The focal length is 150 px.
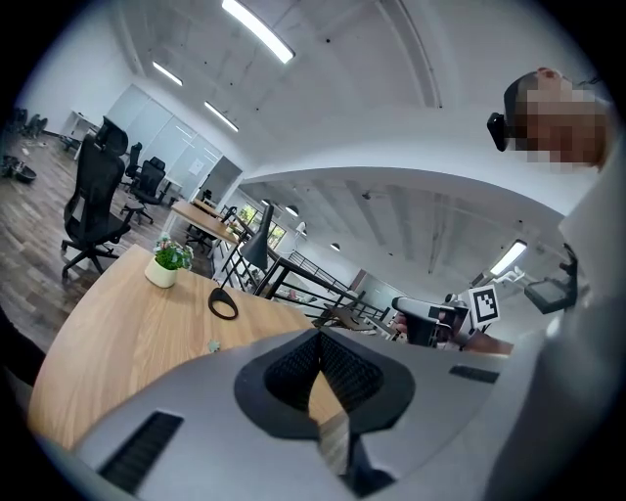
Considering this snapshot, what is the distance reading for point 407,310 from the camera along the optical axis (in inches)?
9.01

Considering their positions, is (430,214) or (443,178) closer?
(443,178)

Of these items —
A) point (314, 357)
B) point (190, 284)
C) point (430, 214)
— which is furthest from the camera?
point (430, 214)

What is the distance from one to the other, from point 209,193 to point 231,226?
3257 mm

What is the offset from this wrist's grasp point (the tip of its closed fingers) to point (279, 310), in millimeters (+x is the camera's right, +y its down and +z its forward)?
(-257, 343, 857)

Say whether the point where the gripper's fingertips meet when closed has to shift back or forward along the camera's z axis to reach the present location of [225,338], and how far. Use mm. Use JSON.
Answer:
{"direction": "forward", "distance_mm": 341}

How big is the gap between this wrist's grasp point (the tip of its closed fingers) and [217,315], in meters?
0.620

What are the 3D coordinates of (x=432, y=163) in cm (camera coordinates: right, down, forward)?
(88.5, -67.6, 84.1)

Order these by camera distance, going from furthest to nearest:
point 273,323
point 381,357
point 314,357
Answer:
point 273,323 > point 314,357 > point 381,357

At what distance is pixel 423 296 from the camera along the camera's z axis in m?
4.794

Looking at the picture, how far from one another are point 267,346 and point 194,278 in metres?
0.807

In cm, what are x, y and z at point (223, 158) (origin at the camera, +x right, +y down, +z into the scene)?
(-303.7, -315.6, 393.5)

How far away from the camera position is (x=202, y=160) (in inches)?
141.12

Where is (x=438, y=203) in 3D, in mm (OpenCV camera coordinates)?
(2388, -976, 2300)

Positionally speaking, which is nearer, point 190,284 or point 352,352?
point 352,352

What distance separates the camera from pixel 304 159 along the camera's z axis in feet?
7.427

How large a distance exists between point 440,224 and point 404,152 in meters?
2.603

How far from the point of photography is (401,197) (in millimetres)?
2912

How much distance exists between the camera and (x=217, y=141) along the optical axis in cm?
351.9

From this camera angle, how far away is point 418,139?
107.5cm

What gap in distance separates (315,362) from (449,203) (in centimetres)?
334.4

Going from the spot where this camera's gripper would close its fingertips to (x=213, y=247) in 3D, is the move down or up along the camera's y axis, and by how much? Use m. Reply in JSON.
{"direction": "up", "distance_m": 0.186}

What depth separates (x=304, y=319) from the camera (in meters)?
1.101

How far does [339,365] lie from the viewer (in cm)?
7.7

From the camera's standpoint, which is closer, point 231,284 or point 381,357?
point 381,357

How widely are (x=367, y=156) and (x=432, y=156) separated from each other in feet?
2.119

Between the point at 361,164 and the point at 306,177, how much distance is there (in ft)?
3.602
